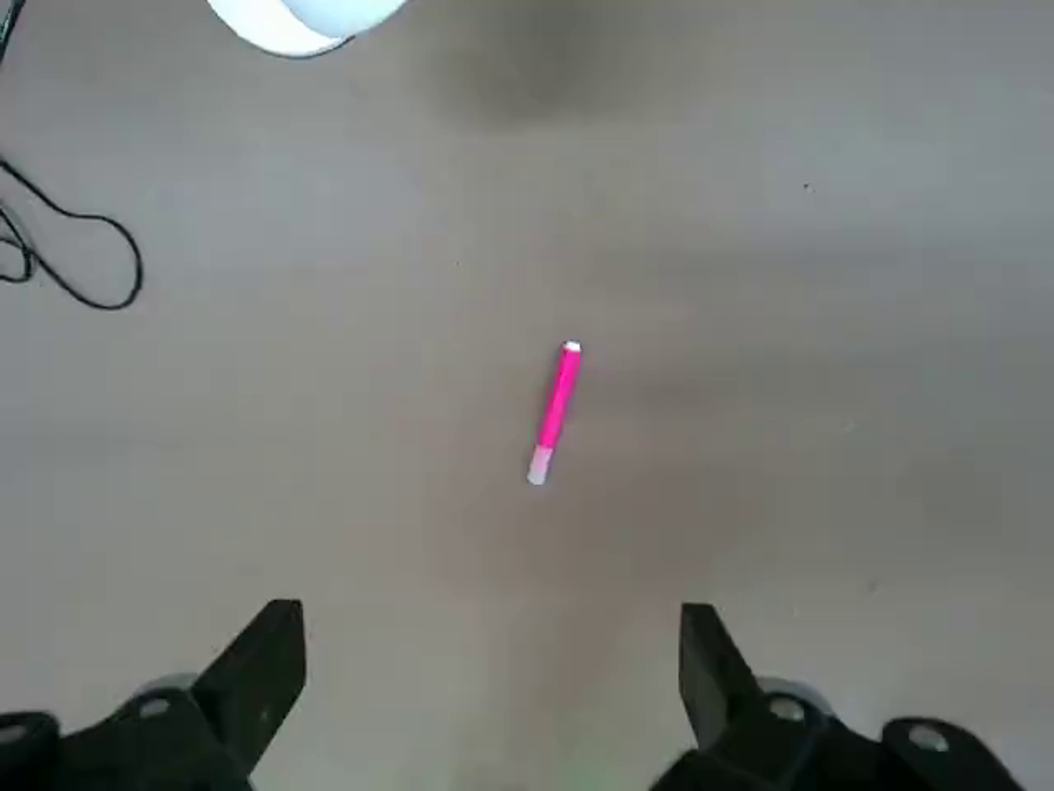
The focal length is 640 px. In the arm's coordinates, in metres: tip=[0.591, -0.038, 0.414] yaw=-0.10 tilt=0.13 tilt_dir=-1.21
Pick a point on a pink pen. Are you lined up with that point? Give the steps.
Pink pen: at (552, 412)
Spot straight below the gripper: (501, 350)
Gap right in the picture ≈ 0.045 m
Gap up in the picture ≈ -0.055 m
Picture right, in the arm's axes = (cos(yaw), sin(yaw)) = (cos(-0.10), sin(-0.10)) = (0.995, -0.100)
Picture up, in the arm's axes = (-sin(yaw), cos(yaw)) = (0.100, 0.995)
Move = gap right · picture right + gap up · picture up = 0.045 · (0.995, -0.100) + (-0.055) · (0.100, 0.995) = (0.039, -0.059) m
New position = tip + move = (0.591, -0.038) + (0.039, -0.059) = (0.630, -0.097) m
Distance to move = √(0.039² + (-0.059)²) = 0.071 m
Lined up (within 0.02 m)? 0.071 ≥ 0.02, so no
